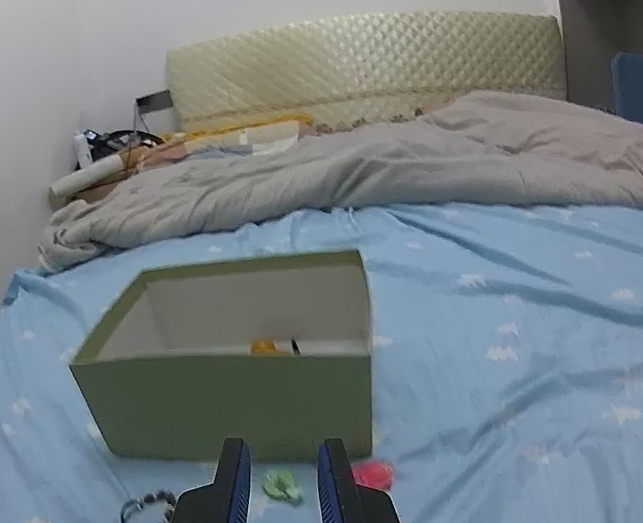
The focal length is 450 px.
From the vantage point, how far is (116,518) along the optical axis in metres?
0.295

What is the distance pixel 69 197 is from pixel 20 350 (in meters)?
1.297

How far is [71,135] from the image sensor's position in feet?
5.711

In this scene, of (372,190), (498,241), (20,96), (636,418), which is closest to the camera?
(636,418)

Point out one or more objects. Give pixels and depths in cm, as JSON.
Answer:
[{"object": "small clip", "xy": [283, 484], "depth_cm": 31.4}]

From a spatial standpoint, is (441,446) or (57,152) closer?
(441,446)

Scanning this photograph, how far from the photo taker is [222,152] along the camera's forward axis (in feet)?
5.245

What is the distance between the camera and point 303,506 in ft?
0.985

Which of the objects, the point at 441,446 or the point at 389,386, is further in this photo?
the point at 389,386

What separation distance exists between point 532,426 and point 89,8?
233.0 centimetres

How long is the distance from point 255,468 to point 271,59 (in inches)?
71.16

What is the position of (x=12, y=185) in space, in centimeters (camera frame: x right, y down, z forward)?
(-107.3, -31.5, 132.9)

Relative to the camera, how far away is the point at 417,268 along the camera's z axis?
60.3cm

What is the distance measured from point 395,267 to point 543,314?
211 millimetres

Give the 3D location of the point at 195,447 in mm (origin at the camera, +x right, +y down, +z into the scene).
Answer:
(-105, 155, 347)

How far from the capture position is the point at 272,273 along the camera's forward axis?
1.554 ft

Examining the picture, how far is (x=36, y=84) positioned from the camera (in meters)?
1.473

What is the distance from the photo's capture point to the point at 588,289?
534 mm
